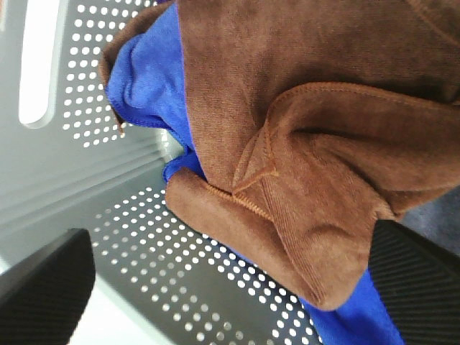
(1) Would a person facing the camera need to reach to their right to get the blue cloth at (x=144, y=80)?
1: no
2: yes
Solution: 2
(2) To remove the part of the towel at (x=309, y=144) from the shot by discarding one half, right or left, which half goes?
1: right
2: left
Solution: 1
